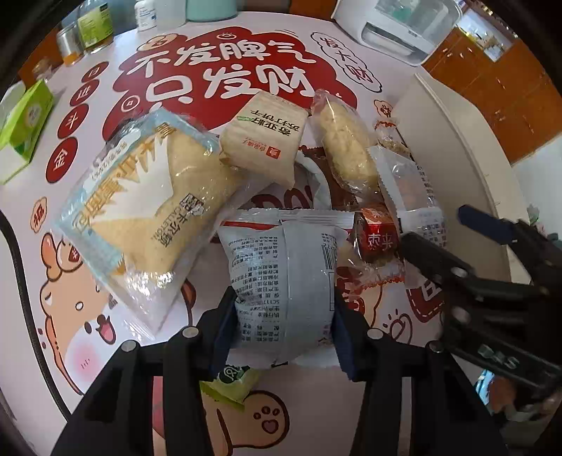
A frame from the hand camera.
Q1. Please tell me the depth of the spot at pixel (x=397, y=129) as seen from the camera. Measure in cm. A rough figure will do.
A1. The spot at pixel (x=397, y=129) sits about 24 cm away.

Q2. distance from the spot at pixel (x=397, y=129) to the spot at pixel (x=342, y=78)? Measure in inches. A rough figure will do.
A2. Straight line: 5 in.

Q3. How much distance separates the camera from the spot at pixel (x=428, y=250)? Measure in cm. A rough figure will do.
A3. Estimated at 10 cm.

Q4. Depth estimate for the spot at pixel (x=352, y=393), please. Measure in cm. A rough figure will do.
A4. Roughly 15 cm from the viewpoint.

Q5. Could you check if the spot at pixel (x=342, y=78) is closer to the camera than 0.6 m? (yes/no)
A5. yes

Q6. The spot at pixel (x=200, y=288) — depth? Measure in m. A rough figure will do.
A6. That's 0.15 m.

